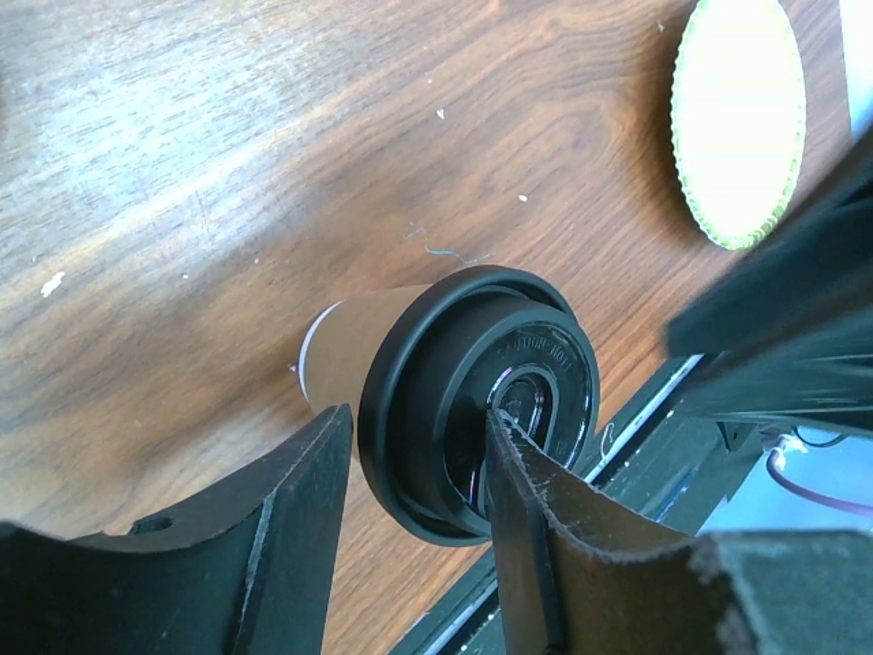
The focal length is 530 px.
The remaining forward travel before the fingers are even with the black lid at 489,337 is 1.3 centimeters.
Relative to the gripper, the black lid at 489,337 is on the right.
